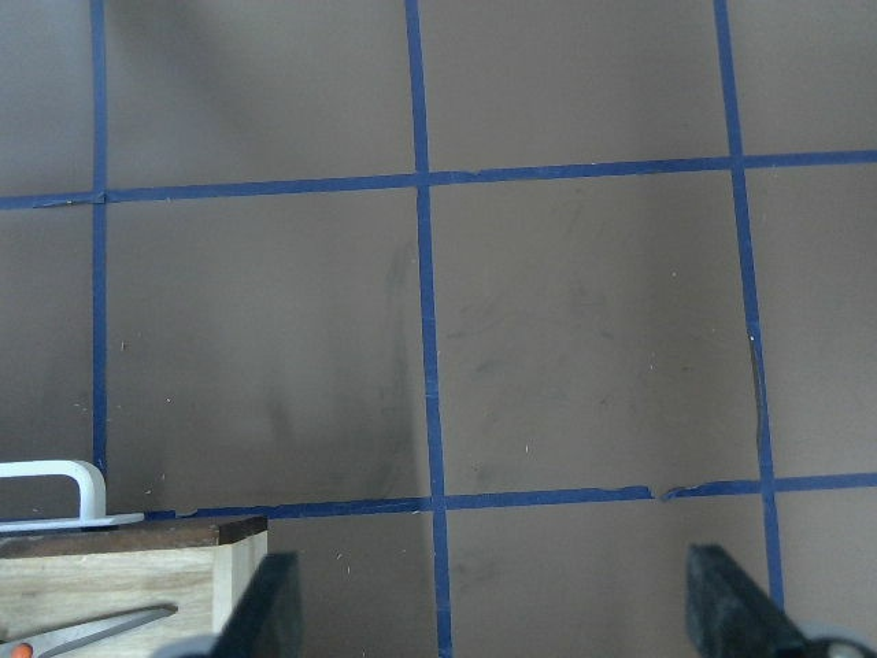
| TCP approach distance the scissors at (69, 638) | 6.4 inches |
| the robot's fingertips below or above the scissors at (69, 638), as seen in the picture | above |
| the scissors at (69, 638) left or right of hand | left |
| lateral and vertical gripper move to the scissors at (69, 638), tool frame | 8.4 inches to the left, 4.9 inches down |
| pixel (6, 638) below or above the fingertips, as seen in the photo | below |
